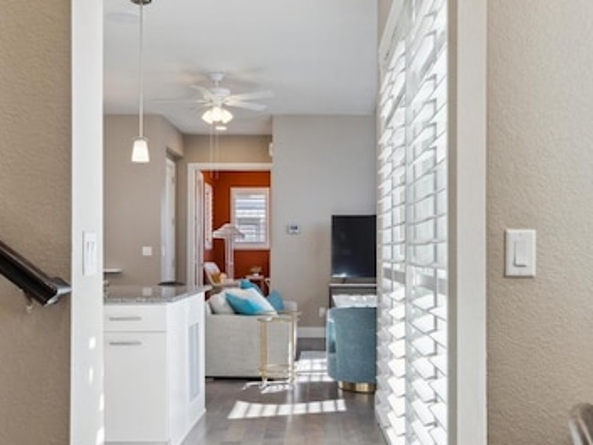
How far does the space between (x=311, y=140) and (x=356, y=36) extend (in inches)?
134

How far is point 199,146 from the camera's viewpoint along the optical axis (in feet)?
36.0

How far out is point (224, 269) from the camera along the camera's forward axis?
13399mm

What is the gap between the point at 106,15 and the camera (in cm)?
538

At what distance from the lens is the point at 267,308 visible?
255 inches

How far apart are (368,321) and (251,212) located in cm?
813

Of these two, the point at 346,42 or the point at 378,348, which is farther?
the point at 346,42

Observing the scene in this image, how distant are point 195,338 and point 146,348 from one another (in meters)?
0.86

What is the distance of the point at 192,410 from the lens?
4610 mm

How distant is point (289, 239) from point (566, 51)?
296 inches

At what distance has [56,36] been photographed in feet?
6.24

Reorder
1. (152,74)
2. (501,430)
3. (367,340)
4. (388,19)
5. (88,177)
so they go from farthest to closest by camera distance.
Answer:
(152,74)
(367,340)
(388,19)
(88,177)
(501,430)

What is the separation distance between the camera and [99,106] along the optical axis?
7.13 feet

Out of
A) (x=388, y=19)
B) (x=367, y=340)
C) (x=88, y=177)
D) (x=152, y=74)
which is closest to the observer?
(x=88, y=177)

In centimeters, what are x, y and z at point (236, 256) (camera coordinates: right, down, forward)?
(-115, 65, 1349)

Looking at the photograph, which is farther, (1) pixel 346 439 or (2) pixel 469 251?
(1) pixel 346 439

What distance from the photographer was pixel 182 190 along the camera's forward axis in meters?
10.9

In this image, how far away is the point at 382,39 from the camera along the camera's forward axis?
4.59 meters

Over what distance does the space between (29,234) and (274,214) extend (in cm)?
728

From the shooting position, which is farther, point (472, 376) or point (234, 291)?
point (234, 291)

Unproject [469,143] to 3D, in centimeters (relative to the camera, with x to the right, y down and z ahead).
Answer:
(46, -21, 187)

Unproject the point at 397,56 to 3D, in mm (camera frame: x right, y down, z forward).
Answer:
(553, -906, 3907)

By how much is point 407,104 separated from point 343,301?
3.49 metres
